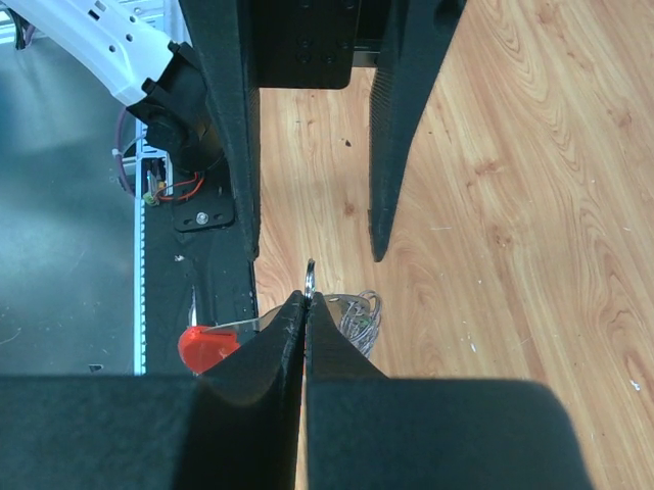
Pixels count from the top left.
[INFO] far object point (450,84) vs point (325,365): Point (450,84)
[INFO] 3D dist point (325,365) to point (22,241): 22.0 in
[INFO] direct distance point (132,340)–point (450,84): 19.1 in
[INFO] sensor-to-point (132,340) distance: 18.1 in
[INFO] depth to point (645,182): 19.5 in
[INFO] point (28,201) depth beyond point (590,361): 4.1 in
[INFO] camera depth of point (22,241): 20.2 in
